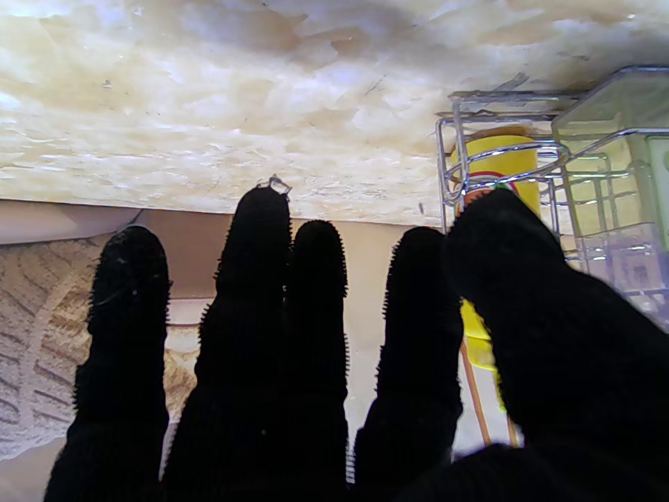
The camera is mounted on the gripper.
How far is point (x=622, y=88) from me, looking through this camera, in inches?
6.7

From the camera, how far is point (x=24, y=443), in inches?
10.6

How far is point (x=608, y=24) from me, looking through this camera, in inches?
5.7

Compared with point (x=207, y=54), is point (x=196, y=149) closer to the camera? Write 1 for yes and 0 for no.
0

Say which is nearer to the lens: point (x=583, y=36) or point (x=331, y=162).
point (x=583, y=36)

